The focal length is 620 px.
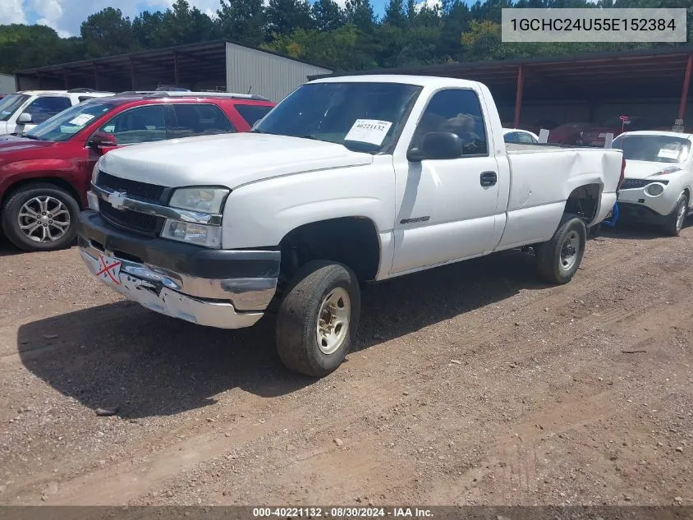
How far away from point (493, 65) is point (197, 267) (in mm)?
20213

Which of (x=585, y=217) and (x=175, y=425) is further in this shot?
(x=585, y=217)

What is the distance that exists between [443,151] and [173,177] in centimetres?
197

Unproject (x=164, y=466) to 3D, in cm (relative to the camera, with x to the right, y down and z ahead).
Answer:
(-94, 107, 323)

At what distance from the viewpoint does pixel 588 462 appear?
3458 millimetres

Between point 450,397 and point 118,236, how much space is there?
7.92 ft

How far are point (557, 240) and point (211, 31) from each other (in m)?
72.6

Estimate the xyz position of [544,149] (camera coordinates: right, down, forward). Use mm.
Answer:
(2035, -1129, 6397)

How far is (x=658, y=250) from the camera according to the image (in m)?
9.11

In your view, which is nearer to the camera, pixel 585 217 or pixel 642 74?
pixel 585 217

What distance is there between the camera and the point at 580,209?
7.38 m

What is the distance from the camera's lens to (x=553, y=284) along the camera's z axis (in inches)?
273

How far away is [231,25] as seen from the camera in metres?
77.1

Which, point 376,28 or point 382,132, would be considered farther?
point 376,28

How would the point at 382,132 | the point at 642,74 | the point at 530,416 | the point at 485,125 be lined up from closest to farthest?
the point at 530,416
the point at 382,132
the point at 485,125
the point at 642,74

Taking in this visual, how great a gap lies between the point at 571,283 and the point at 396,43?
69.1m

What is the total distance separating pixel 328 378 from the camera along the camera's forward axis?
4.35 metres

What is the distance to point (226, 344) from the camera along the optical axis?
4.79 meters

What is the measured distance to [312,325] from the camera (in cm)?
407

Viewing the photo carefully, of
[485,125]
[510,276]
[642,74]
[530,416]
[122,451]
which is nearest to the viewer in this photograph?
[122,451]

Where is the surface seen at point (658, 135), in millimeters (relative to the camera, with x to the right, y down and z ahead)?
(5720, -2270, 11410)

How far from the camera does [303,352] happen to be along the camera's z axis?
408 centimetres

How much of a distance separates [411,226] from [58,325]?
293cm
